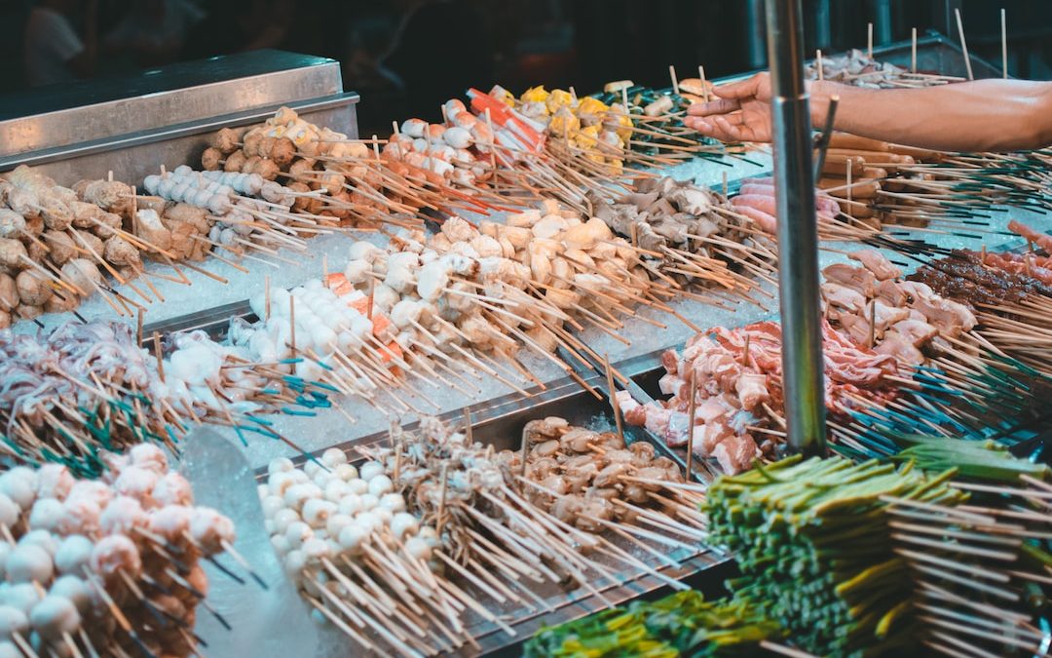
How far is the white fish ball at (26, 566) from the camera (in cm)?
232.8
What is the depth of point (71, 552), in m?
2.352
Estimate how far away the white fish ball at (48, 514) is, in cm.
248.0
